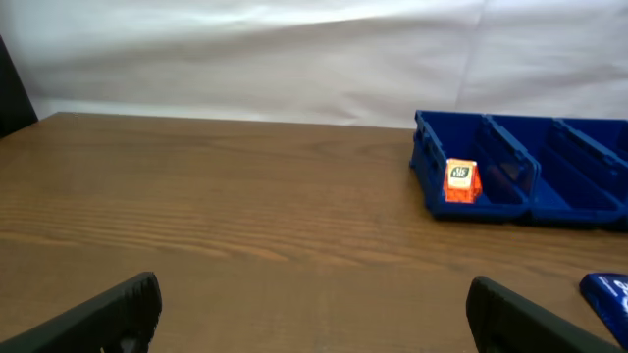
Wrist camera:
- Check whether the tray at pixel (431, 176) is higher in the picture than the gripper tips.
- Yes.
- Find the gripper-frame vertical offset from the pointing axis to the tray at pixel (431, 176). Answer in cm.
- Down 9.8 cm.
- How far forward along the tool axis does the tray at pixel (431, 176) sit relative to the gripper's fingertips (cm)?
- Around 28.4 cm.
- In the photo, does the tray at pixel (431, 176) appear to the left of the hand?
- No.
